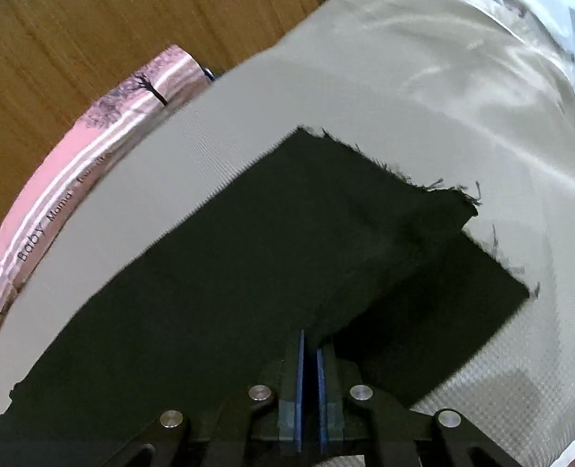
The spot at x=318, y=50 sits 0.392m from the camera.
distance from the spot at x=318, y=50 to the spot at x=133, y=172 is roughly 0.334m
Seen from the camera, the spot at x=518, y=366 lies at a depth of 0.107m.
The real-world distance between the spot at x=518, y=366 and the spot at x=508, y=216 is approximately 0.100m.
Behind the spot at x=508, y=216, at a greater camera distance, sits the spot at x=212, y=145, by 0.156m.
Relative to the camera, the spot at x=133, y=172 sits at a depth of 0.362m.
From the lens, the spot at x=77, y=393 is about 0.197m away.
